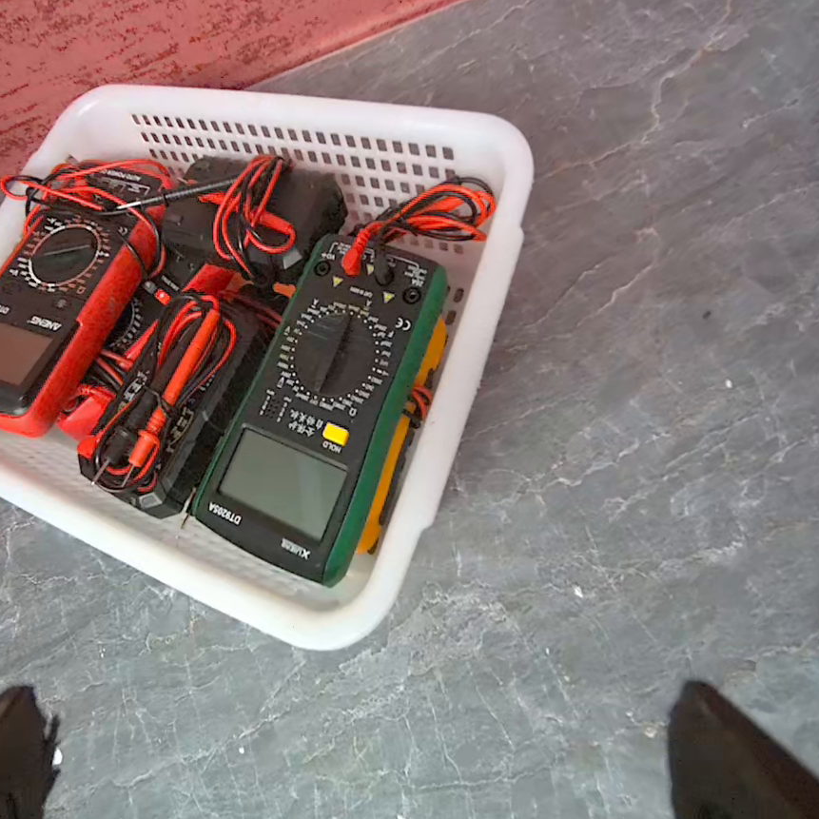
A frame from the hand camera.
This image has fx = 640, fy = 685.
To get the basket at pixel x=386, y=147 onto the red multimeter at pixel x=18, y=350, is the required image direction down or up?
A: up
B: down
Answer:
B
In this gripper camera view, is the green multimeter at pixel x=303, y=460 too wide to fit between fingers that open to 3 centimetres?
A: Yes
B: No
Answer:
A
To get to the red multimeter at pixel x=18, y=350, must the basket at pixel x=386, y=147 move right or left in the picture?
A: right
B: left
Answer:
B
The red multimeter at pixel x=18, y=350 stays put; if you carried the green multimeter at pixel x=303, y=460 there, would you move it right or left across the image?
A: left
B: right
Answer:
A
If you start at the basket at pixel x=386, y=147 and move toward the green multimeter at pixel x=303, y=460 in the picture, do you go down or up?
A: down
B: up
Answer:
A
